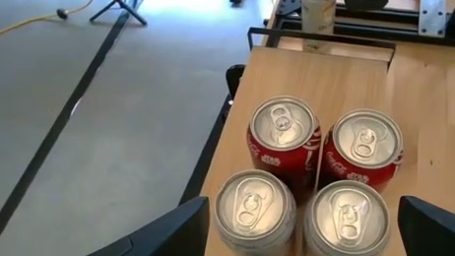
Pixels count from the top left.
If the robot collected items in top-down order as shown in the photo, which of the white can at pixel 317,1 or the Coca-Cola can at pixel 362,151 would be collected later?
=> the Coca-Cola can
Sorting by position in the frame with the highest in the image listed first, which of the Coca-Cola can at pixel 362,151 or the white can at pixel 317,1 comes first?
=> the white can
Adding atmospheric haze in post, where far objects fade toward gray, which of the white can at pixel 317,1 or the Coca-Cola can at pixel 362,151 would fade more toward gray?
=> the white can
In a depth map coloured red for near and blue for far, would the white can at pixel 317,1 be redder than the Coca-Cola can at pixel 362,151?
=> no
